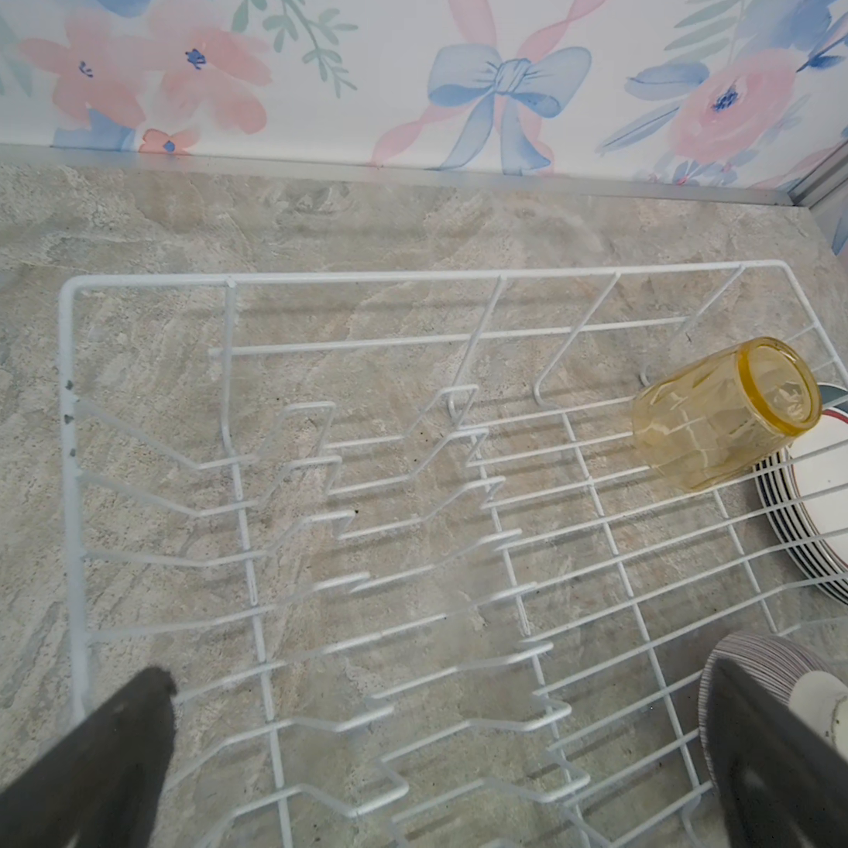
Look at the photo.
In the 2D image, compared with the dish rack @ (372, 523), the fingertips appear lower.
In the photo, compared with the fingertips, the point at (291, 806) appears lower.
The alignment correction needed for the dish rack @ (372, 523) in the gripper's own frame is 3.2cm left and 12.4cm down.
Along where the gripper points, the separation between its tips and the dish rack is 19.5cm.
